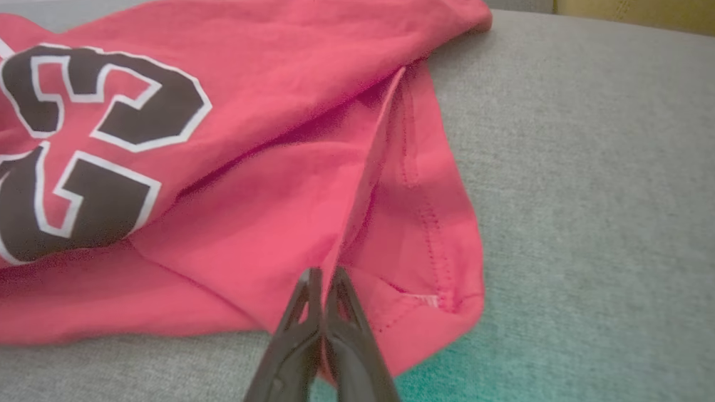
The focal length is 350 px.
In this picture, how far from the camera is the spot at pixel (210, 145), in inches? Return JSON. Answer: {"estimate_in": 4.6}
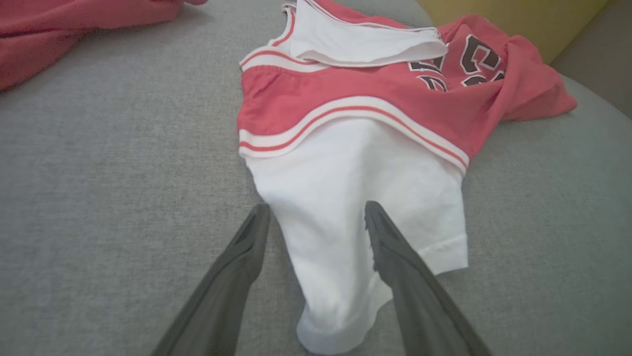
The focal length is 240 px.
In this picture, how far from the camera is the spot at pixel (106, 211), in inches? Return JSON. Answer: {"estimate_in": 4.1}
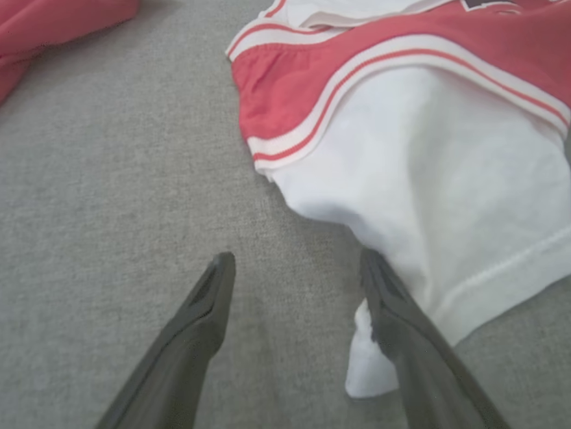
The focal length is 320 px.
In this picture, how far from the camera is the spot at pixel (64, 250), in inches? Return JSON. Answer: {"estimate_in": 4.6}
